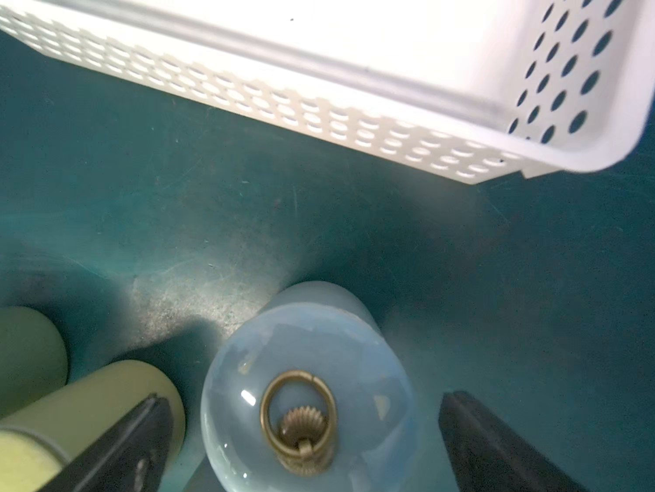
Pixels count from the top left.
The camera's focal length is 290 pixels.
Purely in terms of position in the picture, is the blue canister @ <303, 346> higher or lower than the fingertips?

higher

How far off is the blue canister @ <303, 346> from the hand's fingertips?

roughly 2.1 cm

